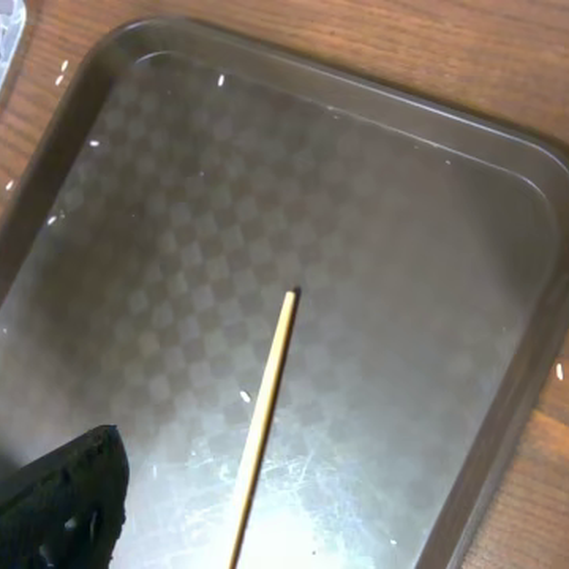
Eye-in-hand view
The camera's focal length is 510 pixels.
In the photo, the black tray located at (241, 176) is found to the left of the gripper.
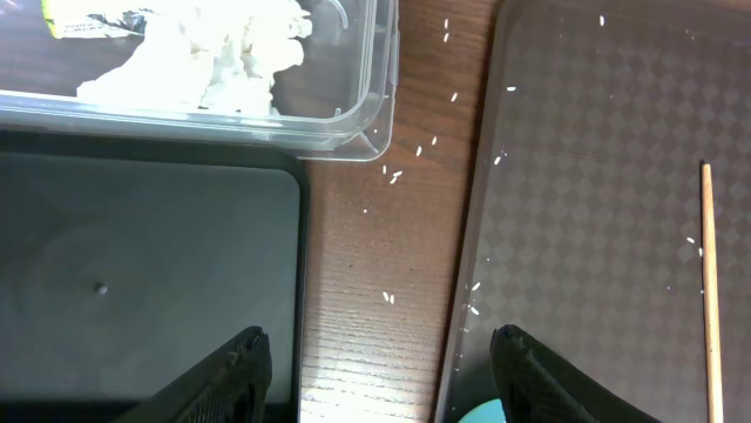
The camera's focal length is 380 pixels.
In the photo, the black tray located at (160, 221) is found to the left of the gripper.
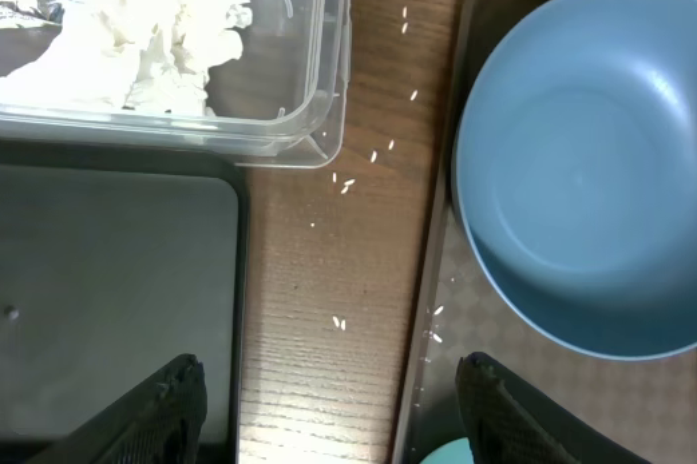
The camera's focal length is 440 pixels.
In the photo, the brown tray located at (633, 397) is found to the right of the gripper.
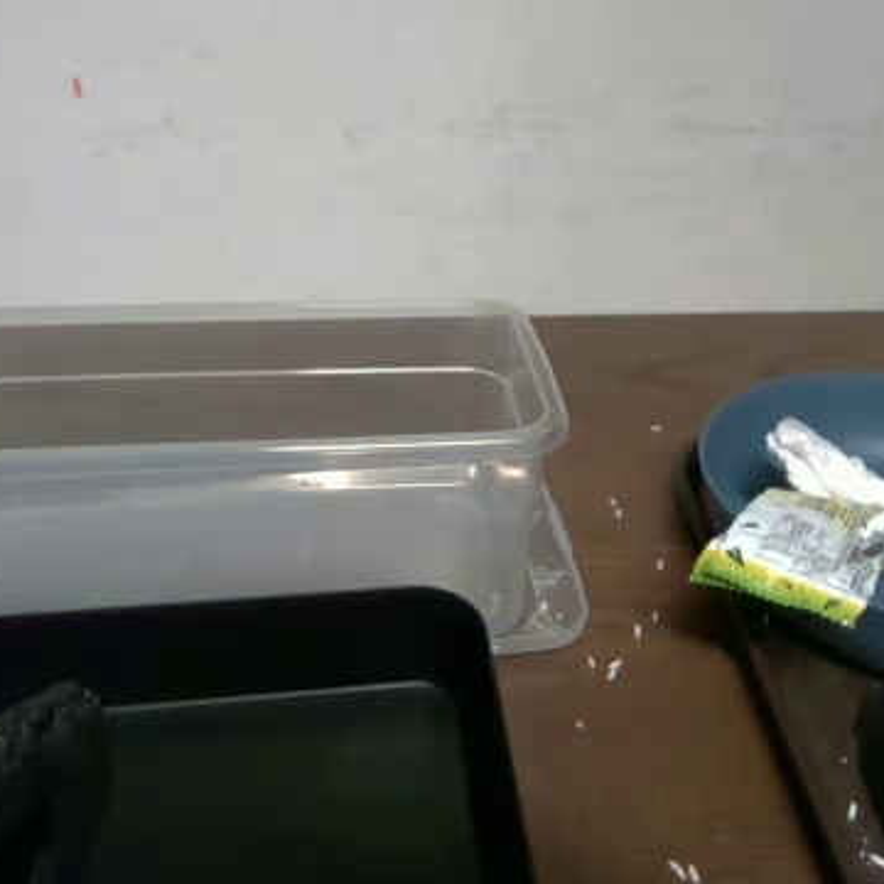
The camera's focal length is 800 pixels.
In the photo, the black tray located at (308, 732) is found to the left of the gripper.
